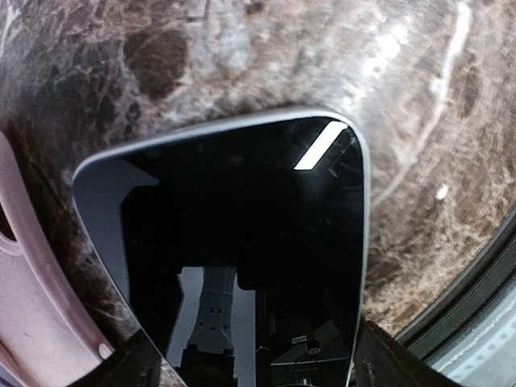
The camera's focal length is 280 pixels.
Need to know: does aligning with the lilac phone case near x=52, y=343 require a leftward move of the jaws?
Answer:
Yes
